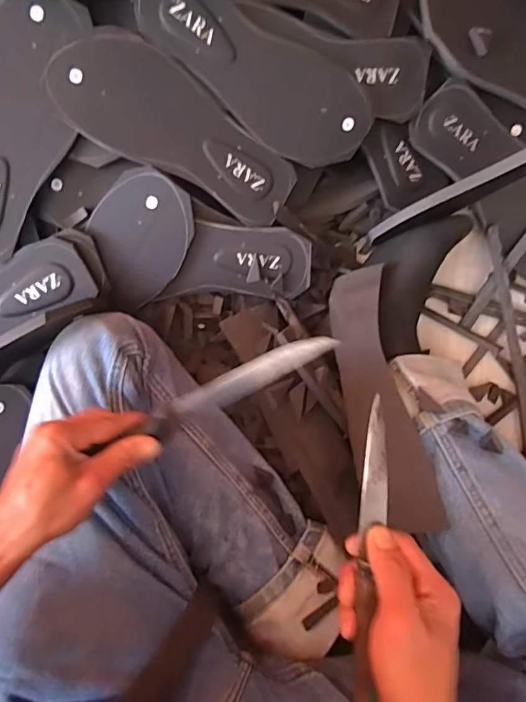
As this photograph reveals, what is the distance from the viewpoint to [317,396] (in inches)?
19.25

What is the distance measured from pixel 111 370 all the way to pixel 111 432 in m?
0.070

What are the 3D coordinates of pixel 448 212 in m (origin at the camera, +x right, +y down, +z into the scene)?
(0.197, -0.149, 0.492)

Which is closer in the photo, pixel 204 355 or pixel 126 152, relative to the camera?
pixel 126 152

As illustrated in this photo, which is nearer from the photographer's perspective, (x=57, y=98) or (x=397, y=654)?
(x=397, y=654)

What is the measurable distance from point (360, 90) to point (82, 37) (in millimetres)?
269

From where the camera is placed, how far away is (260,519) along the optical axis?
0.470 meters

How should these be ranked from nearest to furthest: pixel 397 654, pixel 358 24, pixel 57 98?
1. pixel 397 654
2. pixel 57 98
3. pixel 358 24

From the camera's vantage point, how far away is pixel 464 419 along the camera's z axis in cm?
46.0

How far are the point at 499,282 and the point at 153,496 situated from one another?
430 millimetres

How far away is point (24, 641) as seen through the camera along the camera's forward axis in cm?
39.2

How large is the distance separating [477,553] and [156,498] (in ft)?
0.930

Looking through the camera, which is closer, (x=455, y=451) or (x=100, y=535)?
(x=100, y=535)

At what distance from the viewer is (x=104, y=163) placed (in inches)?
17.42

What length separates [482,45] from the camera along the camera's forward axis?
1.492 ft

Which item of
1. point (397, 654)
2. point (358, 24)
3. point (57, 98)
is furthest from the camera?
point (358, 24)

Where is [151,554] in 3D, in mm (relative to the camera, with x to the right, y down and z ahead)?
(-95, 169, 409)

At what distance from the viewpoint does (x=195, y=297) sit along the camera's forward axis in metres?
0.513

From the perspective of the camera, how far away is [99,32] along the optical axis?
0.393m

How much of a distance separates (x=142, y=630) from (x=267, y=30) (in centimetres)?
54.3

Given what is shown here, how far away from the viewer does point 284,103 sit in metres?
0.450

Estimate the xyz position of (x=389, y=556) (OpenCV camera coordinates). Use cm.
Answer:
(8.2, 13.4, 32.6)

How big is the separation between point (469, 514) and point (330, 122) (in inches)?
15.50
